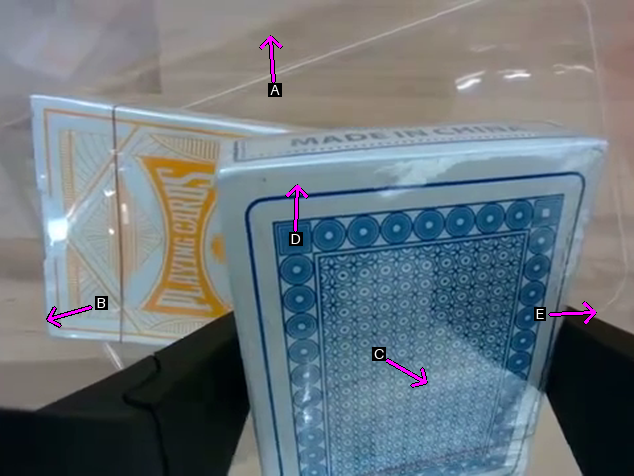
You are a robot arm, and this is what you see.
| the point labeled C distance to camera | 8 centimeters. |
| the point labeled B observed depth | 15 centimeters. |
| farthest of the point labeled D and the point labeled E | The point labeled E. |
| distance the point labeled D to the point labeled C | 5 centimeters. |
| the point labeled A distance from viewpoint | 13 centimeters. |
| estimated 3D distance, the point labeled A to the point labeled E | 14 centimeters. |
